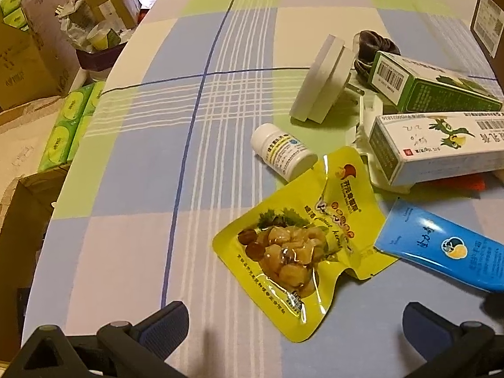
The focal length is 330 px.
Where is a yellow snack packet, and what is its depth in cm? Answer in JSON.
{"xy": [289, 249], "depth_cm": 19.2}
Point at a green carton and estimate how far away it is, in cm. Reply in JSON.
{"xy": [58, 145], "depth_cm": 52.6}
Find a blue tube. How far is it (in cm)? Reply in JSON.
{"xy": [417, 235], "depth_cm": 20.2}
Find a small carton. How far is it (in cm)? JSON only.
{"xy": [419, 147], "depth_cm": 18.3}
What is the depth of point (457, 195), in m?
0.23
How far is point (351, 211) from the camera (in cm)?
21.5
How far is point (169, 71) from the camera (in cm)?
32.3
